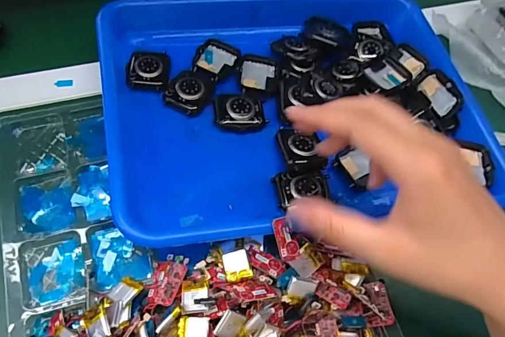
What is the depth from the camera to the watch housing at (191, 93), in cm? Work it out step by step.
Edges: (202, 71), (179, 112)
True size across the view: about 4.0 cm
Apparent size = sqrt((202 - 179)^2 + (112 - 71)^2) = 47 px
Focal length: about 400 px
Depth = focal length * true size / apparent size = 400 * 4.0 / 47 = 34.0 cm
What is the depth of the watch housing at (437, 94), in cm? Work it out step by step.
Edges: (424, 73), (455, 114)
True size across the view: about 4.6 cm
Apparent size = sqrt((455 - 424)^2 + (114 - 73)^2) = 51 px
Depth = focal length * true size / apparent size = 400 * 4.6 / 51 = 36.1 cm
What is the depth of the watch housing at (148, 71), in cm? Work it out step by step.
Edges: (125, 71), (169, 71)
True size across the view: about 3.9 cm
Apparent size = 169 - 125 = 44 px
Depth = focal length * true size / apparent size = 400 * 3.9 / 44 = 35.5 cm
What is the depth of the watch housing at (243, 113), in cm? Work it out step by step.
Edges: (214, 113), (264, 113)
True size across the view: about 4.2 cm
Apparent size = 264 - 214 = 50 px
Depth = focal length * true size / apparent size = 400 * 4.2 / 50 = 33.6 cm
